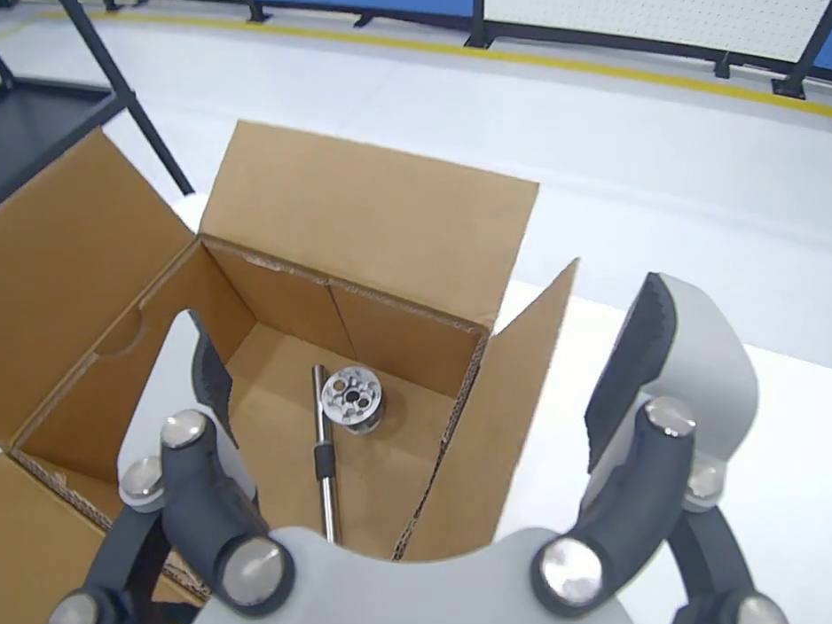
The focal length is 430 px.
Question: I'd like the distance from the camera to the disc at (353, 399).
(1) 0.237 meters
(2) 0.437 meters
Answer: (2) 0.437 meters

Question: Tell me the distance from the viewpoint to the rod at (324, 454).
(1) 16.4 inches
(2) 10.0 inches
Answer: (1) 16.4 inches

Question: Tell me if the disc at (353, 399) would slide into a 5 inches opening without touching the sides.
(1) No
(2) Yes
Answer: (2) Yes

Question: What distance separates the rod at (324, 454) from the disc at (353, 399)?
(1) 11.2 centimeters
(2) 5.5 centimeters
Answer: (2) 5.5 centimeters

